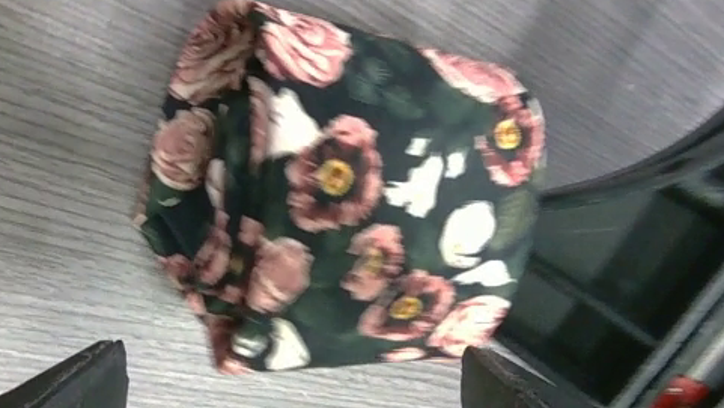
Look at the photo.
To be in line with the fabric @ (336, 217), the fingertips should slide 1.0 cm right.
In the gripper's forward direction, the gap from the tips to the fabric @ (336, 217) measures 1.5 cm.
